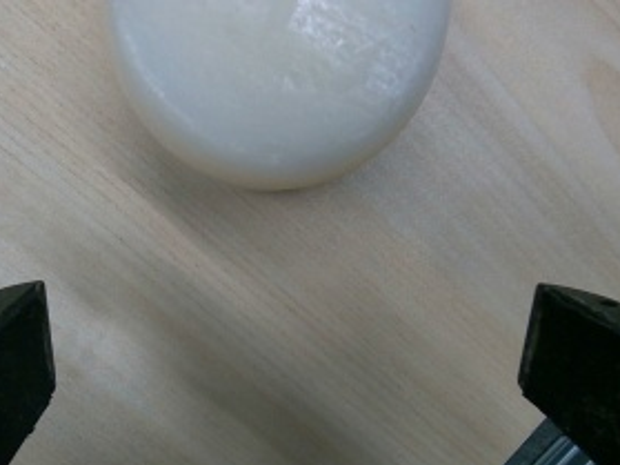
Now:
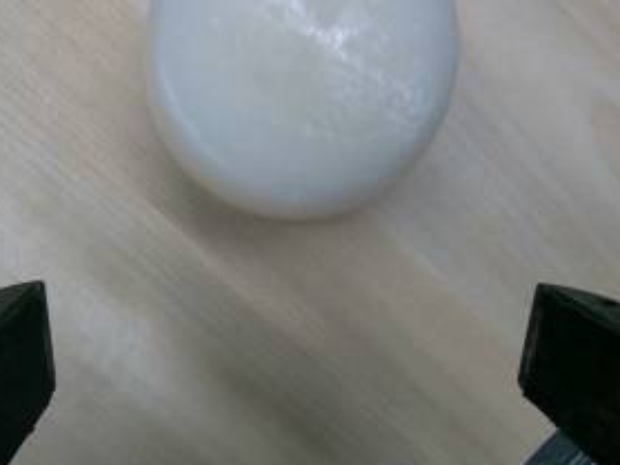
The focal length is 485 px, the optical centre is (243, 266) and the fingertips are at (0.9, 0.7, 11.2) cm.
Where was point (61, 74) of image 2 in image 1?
[16, 36]
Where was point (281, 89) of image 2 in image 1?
[255, 39]
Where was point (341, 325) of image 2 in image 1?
[326, 305]
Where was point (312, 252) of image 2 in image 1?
[294, 227]
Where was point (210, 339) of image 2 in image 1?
[188, 324]
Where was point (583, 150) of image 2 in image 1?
[577, 114]
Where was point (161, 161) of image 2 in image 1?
[129, 131]
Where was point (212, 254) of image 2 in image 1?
[187, 231]
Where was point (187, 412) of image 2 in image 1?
[169, 409]
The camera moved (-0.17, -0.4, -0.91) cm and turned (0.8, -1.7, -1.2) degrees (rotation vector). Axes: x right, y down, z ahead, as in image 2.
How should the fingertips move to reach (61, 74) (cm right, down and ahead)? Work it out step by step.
Match in image 1: (16, 36)
Lens distortion: small
Without the rotation = (16, 36) rotated by (-0.8, 1.7, 1.2) degrees = (39, 43)
Disparity in y = 43 - 74 = -31 px
Pixels from centre = 43 - 266 = -223 px
Depth = (focal length · move down - pixels from centre · move ahead) / disparity = (485 · (-0.4) - (-223) · (-0.91)) / (-31) = (-194 - 202.93) / (-31) = -396.93 / (-31) = 12.8 cm
Right of the camera = (x - centre x) · depth / focal length = (61 - 243) · 12.8 / 485 = -4.8 cm
Down from the camera = (y - centre y) · depth / focal length = (74 - 266) · 12.8 / 485 = -5.1 cm
From the fingertips = (right, down, depth) - fingertips = (-4.8, -5.1, 12.8) - (0.9, 0.7, 11.2) = (-5.7, -5.8, 1.6) cm
If I closed now, would that point be between the fingertips? no
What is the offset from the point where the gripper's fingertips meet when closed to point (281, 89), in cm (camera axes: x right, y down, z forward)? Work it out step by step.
Match in image 1: (255, 39)
Lens distortion: small
Without the rotation = (255, 39) rotated by (-0.8, 1.7, 1.2) degrees = (274, 47)
Disparity in y = 47 - 89 = -42 px
Pixels from centre = 47 - 266 = -219 px
Depth = (focal length · move down - pixels from centre · move ahead) / disparity = (485 · (-0.4) - (-219) · (-0.91)) / (-42) = (-194 - 199.29) / (-42) = -393.29 / (-42) = 9.4 cm
Right of the camera = (x - centre x) · depth / focal length = (281 - 243) · 9.4 / 485 = 0.7 cm
Down from the camera = (y - centre y) · depth / focal length = (89 - 266) · 9.4 / 485 = -3.4 cm
From the fingertips = (right, down, depth) - fingertips = (0.7, -3.4, 9.4) - (0.9, 0.7, 11.2) = (-0.2, -4.1, -1.8) cm
If I closed now, would that point be between the fingertips? no
